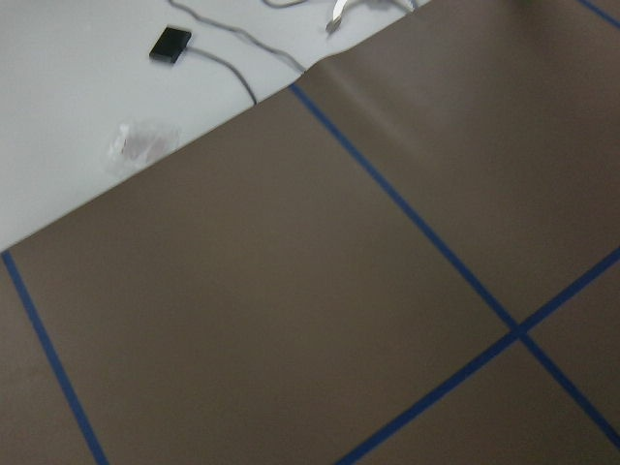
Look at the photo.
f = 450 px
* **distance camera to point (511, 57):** 60 cm
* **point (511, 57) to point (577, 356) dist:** 39 cm
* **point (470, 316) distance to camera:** 46 cm
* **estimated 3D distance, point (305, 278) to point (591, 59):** 48 cm
